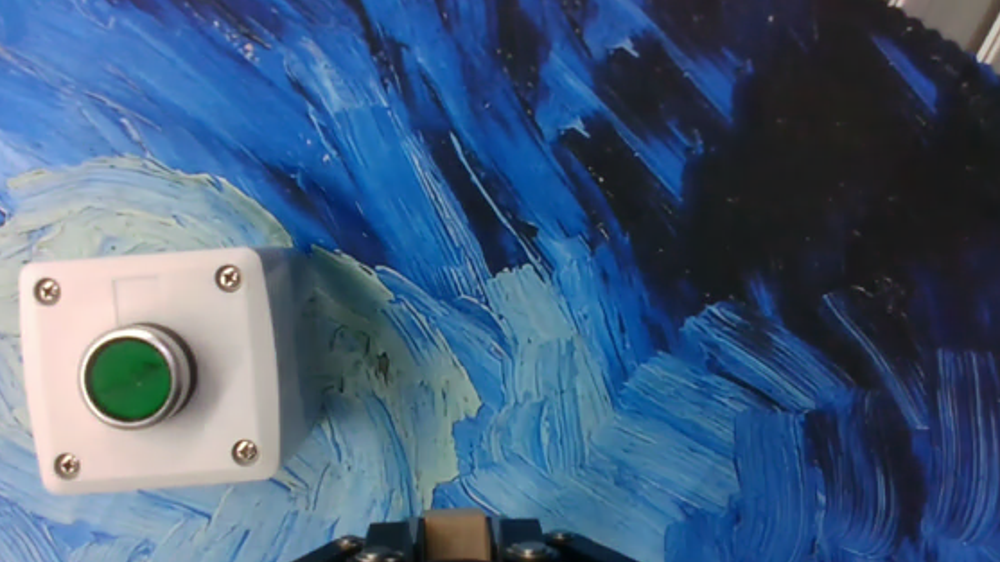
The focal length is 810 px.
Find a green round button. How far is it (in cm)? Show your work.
Location: (130, 372)
Edges: (85, 379), (171, 379)
Apparent size = 171 - 85 = 86 px
Real size ≈ 2.3 cm
Depth = focal length * real size / apparent size = 810 * 2.3 / 86 = 21.7 cm
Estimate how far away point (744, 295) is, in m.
0.30
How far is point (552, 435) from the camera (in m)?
0.30
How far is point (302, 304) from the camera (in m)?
0.30
